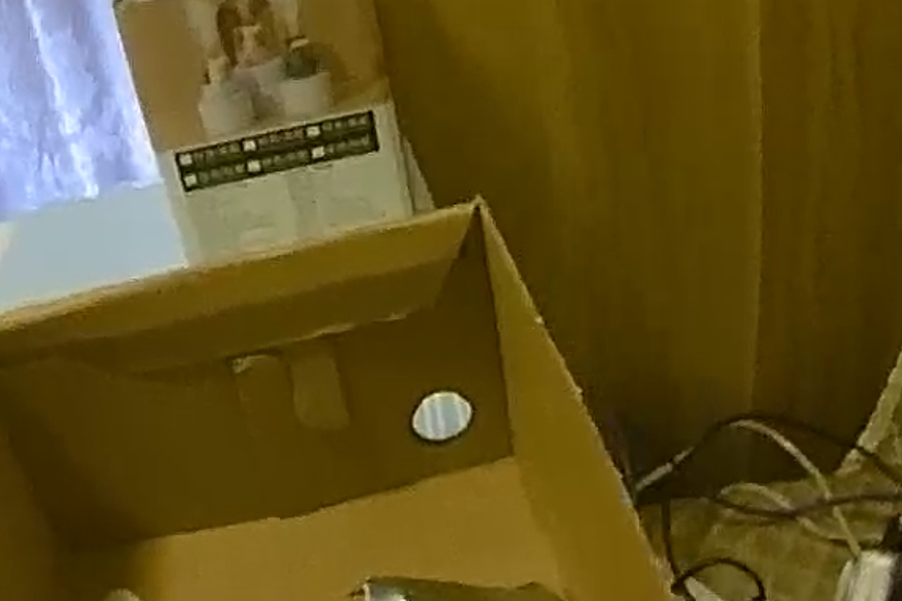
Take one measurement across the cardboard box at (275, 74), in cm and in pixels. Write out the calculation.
True size ≈ 12.9 cm
Endpoints: (142, 106), (383, 50)
Size in the image = √((383 − 142)² + (106 − 50)²) = 247 px
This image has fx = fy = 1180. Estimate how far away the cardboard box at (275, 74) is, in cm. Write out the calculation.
Depth = focal length × true size / size in the image = 1180 × 12.9 / 247 = 61.6 cm
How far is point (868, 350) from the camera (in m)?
0.972
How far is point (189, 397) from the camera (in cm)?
47.5
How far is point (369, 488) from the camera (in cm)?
51.0
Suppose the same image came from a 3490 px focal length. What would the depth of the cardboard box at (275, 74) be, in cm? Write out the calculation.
Depth = focal length × true size / size in the image = 3490 × 12.9 / 247 = 182.3 cm
